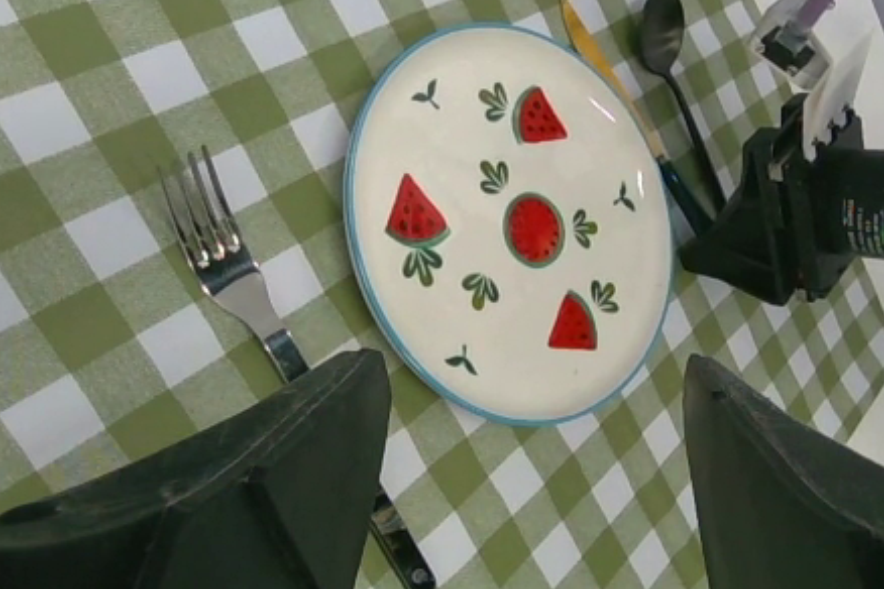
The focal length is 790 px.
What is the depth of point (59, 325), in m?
0.281
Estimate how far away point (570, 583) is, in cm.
41.1
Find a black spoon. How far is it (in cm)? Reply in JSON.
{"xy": [663, 9], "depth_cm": 49.9}
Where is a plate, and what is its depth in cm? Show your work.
Position in the image: (505, 198)
Endpoints: (417, 46), (598, 407)
Size in pixels = sqrt((598 - 417)^2 + (407 - 46)^2) = 404 px
Physical size ≈ 20.3 cm
Depth = focal length * physical size / size in pixels = 790 * 20.3 / 404 = 39.7 cm
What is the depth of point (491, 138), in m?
0.409
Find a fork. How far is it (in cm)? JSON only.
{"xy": [214, 251], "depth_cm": 31.7}
